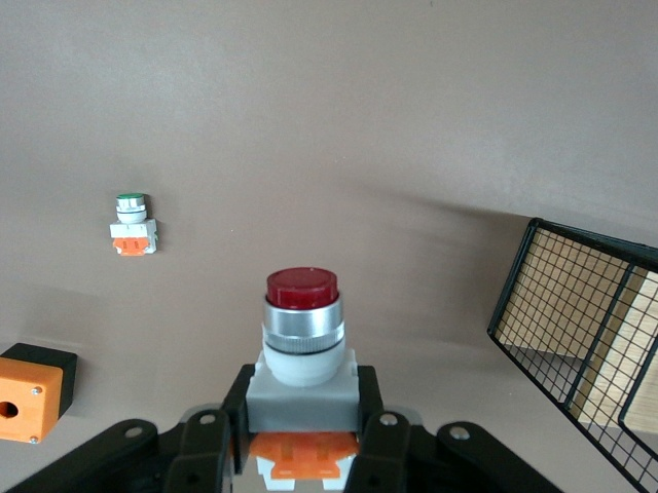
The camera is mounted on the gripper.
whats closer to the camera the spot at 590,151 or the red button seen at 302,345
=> The red button seen at 302,345
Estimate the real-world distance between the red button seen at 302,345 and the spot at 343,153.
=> About 13.2 in
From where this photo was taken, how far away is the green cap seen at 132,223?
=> About 16.1 in
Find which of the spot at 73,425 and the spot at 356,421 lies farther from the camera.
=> The spot at 73,425
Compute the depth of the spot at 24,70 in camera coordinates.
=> About 15.2 in
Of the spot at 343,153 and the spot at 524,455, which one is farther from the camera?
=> The spot at 524,455
